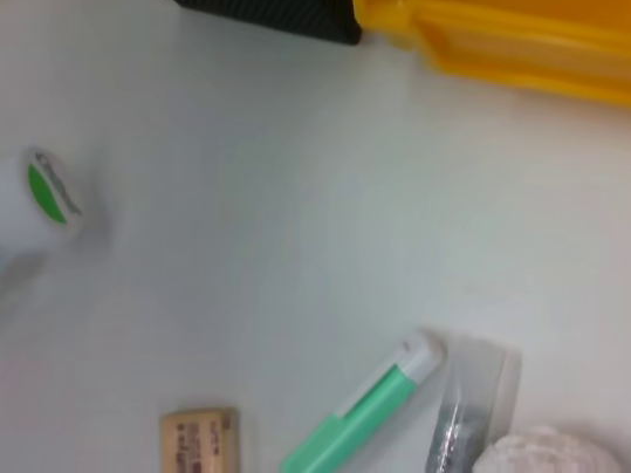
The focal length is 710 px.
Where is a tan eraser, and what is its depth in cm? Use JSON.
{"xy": [201, 444], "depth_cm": 22.1}
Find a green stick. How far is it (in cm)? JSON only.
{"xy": [364, 409], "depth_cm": 21.2}
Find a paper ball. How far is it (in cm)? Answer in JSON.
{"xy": [541, 456], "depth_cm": 18.7}
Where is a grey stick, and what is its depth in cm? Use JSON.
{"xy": [463, 416], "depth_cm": 21.3}
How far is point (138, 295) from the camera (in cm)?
24.5
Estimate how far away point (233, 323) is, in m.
0.24
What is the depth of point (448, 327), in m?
0.22
